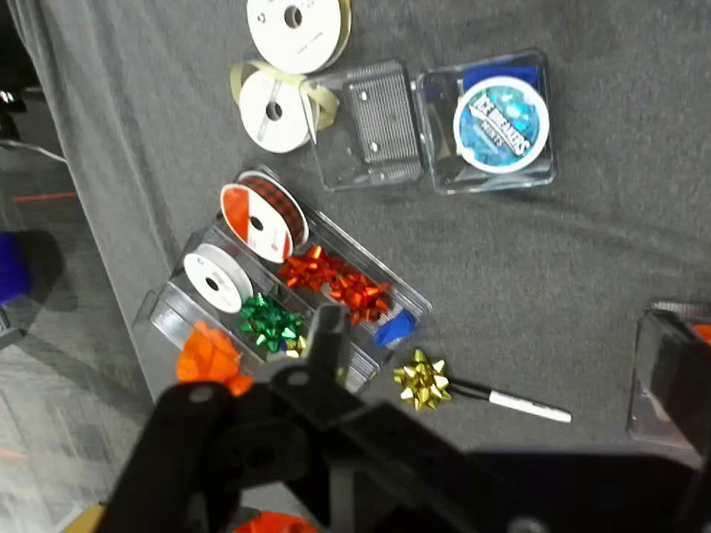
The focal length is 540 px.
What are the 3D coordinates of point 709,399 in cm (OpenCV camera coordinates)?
(8.2, 3.1, 12.1)

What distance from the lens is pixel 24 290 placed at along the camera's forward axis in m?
2.211

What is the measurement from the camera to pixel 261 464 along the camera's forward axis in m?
0.115

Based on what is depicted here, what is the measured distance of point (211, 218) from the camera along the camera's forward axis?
67.3 cm

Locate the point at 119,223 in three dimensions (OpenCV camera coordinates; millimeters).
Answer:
(-309, -56, 743)

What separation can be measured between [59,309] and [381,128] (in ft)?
6.916

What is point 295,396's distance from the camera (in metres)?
0.110

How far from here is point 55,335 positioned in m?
2.326

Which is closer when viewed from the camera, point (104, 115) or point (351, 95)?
point (351, 95)

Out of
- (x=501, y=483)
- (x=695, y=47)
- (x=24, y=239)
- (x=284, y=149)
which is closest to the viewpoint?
(x=501, y=483)

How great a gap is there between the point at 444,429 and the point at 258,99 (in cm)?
43.2

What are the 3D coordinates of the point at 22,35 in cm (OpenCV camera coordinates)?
(-40.3, -28.1, 69.8)

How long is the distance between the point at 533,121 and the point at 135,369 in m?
2.087

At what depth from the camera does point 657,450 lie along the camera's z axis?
54.2 centimetres

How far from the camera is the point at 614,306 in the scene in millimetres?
508

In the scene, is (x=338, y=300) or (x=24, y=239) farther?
(x=24, y=239)

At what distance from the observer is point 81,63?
2.208 ft

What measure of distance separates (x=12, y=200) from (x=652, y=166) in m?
2.216

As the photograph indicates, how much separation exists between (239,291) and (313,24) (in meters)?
0.278

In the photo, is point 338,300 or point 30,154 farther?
point 30,154

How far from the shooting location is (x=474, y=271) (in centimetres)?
55.6

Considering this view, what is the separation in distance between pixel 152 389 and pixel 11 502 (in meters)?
2.946

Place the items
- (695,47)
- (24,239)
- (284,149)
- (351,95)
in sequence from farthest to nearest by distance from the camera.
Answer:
1. (24,239)
2. (284,149)
3. (351,95)
4. (695,47)
